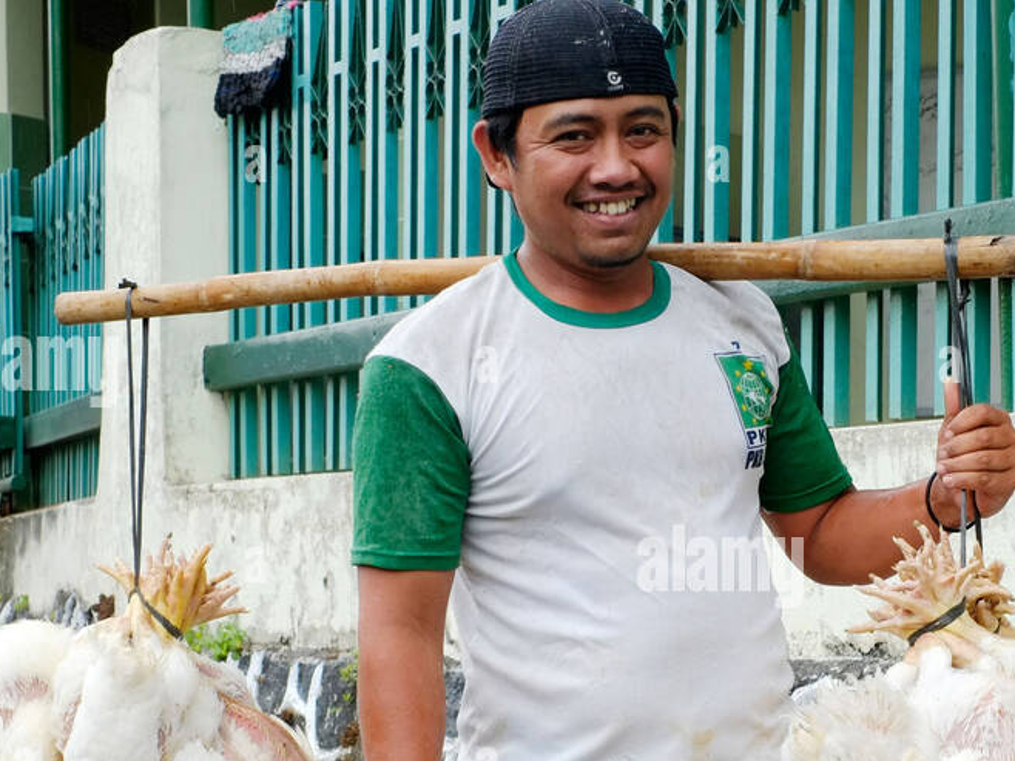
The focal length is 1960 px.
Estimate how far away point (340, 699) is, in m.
6.582
